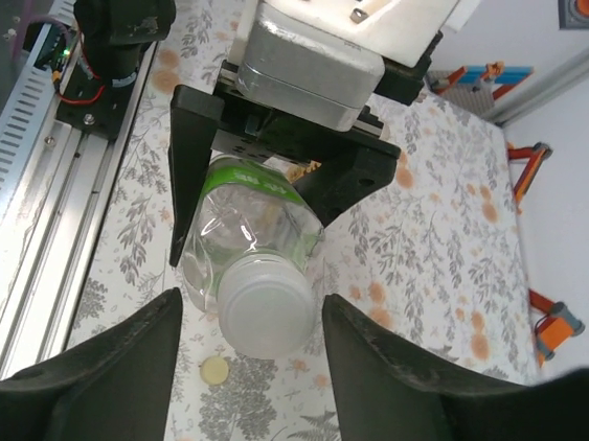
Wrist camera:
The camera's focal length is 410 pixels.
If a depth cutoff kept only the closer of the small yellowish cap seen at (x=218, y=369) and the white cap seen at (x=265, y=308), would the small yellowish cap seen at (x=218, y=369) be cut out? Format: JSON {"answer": "yes"}
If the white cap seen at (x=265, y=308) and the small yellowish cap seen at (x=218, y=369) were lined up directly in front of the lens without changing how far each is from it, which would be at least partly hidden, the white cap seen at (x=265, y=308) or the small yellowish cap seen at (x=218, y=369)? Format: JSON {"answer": "the small yellowish cap"}
